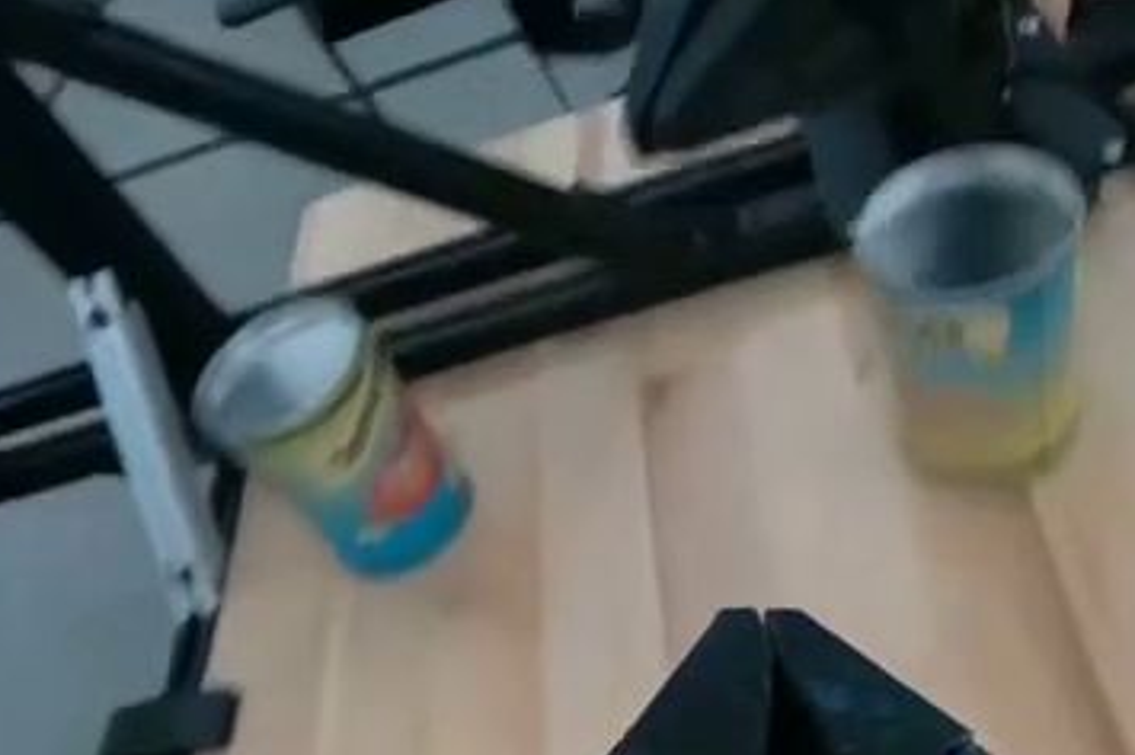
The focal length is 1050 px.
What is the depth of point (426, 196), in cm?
43.0
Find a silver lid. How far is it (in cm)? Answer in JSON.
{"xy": [279, 372], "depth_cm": 37.7}
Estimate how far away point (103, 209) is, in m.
0.422
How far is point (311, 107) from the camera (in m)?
0.401
